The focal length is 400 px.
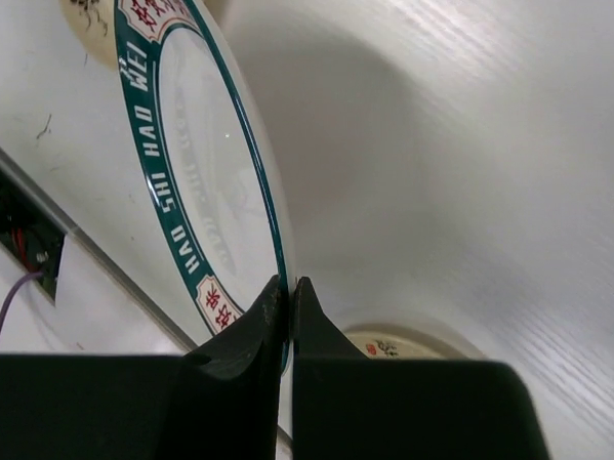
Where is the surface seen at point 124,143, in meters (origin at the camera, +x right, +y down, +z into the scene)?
(-0.153, -0.072, 0.337)

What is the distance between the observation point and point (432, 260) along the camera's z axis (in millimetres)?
240

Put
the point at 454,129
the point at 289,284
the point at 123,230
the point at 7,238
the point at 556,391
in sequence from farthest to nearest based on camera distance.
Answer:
the point at 7,238 > the point at 123,230 > the point at 556,391 > the point at 454,129 > the point at 289,284

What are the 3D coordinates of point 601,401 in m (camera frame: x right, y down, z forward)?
(0.163, 0.095, 0.220)

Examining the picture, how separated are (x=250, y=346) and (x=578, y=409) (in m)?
0.234

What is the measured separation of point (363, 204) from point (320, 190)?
0.030 meters

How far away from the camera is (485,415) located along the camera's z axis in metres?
0.031

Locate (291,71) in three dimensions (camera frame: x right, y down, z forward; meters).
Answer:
(-0.009, -0.096, 0.243)

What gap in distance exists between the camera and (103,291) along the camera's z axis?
41.4 cm

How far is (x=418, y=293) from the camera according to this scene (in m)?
0.252

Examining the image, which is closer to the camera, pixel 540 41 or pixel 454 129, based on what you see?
pixel 540 41

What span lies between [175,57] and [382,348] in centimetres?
21.3

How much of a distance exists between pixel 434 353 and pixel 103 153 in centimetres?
31.6

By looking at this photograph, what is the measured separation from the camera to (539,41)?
0.180 meters

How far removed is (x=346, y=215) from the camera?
0.258m

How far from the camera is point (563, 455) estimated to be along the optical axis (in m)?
0.241

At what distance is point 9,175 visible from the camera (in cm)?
43.8

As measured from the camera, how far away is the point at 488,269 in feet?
0.740

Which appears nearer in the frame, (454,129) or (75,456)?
(75,456)

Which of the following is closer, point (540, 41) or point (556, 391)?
point (540, 41)

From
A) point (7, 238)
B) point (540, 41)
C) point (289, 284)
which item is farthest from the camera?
point (7, 238)

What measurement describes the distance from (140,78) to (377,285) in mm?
183

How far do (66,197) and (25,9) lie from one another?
0.549 ft
